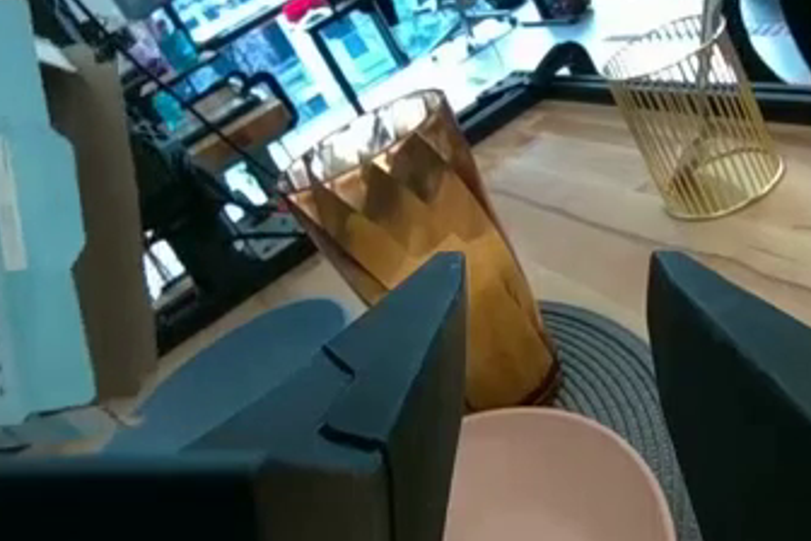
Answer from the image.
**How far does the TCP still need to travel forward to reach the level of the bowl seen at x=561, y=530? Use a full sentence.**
The forward distance from the fingertips along the gripper's pointing direction to the bowl seen at x=561, y=530 is 14.2 centimetres.

